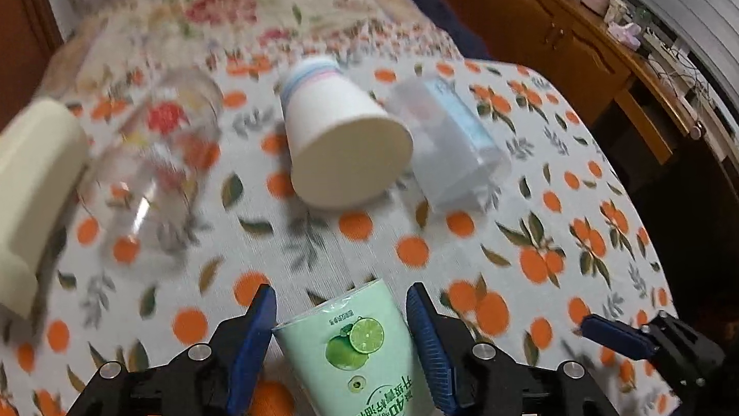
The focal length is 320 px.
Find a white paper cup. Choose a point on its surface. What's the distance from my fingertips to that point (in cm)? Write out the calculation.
Where the fingertips would meet: at (342, 294), depth ≈ 13.1 cm
White paper cup: at (343, 144), depth ≈ 15.5 cm
Ahead = object depth - fingertip depth = 15.5 - 13.1 = 2.4 cm
Right of the fingertips ≈ 0.1 cm
Down from the fingertips ≈ -6.8 cm
Straight-line distance = √(ahead² + right² + down²) = √(2.4² + 0.1² + (-6.8)²) = 7.2 cm
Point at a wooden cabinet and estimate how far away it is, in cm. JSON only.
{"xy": [549, 31], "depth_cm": 101.7}
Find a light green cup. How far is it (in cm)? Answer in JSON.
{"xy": [364, 371], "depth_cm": 9.1}
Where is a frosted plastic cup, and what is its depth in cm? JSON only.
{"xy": [452, 149], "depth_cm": 17.0}
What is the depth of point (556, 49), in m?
1.021
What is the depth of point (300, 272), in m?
0.176
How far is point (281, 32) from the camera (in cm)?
78.8
